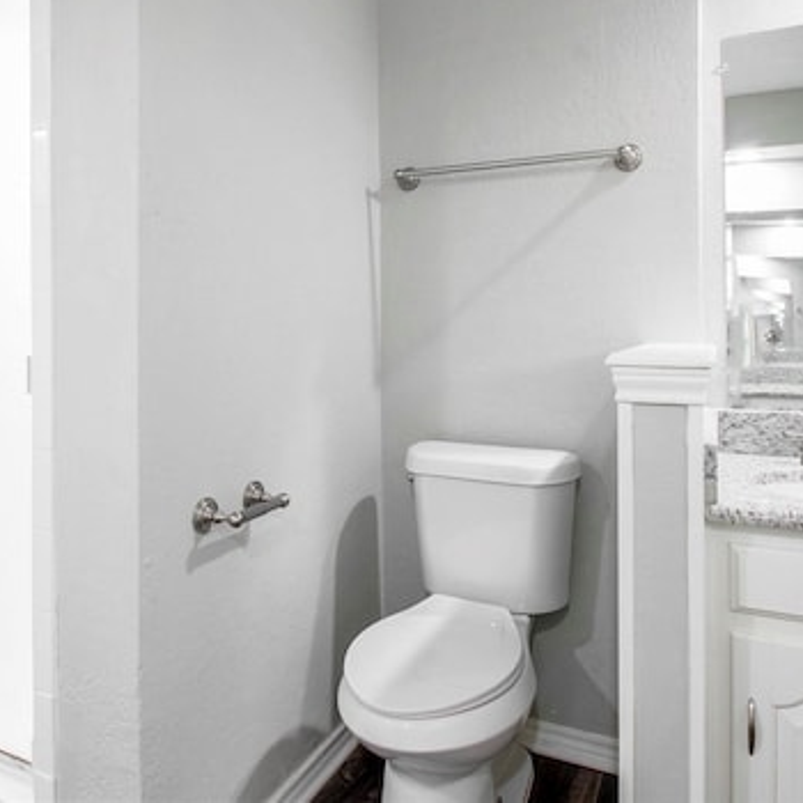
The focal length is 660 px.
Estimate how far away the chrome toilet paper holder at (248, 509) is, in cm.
133.6
